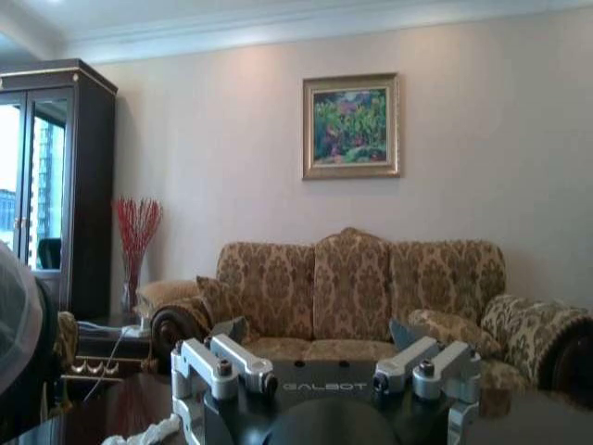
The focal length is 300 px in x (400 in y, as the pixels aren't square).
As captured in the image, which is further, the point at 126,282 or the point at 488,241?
the point at 126,282

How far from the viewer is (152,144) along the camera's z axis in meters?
2.779

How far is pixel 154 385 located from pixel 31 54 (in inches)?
120.94

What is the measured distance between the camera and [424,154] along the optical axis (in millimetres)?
2391

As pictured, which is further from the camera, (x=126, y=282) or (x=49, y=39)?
(x=49, y=39)

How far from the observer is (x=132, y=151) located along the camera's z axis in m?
2.808

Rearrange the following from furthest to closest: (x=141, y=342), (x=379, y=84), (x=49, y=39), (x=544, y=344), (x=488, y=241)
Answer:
(x=49, y=39) > (x=379, y=84) > (x=488, y=241) > (x=141, y=342) > (x=544, y=344)

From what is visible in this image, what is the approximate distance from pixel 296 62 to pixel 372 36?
0.659 meters

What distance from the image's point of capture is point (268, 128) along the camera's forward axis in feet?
8.550

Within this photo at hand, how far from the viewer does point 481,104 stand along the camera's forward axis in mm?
2346

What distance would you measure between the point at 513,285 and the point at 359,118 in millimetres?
1490

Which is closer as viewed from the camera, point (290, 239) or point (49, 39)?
point (290, 239)

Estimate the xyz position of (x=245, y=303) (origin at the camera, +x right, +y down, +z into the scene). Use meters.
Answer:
(-0.389, 0.416, 2.173)

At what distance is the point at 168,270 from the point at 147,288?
17.84 inches

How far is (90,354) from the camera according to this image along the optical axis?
5.944 feet

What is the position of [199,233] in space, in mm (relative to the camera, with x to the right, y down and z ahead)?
(-871, 43, 2641)

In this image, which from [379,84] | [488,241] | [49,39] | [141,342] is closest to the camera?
[141,342]

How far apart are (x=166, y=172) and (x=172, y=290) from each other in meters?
0.949

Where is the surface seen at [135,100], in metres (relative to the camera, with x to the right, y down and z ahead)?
(-1.545, -0.893, 2.839)

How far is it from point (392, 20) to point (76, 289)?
304.7cm

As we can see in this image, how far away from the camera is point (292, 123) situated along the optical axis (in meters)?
2.575

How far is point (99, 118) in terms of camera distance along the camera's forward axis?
264.0 cm

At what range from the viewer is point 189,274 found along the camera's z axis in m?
2.628
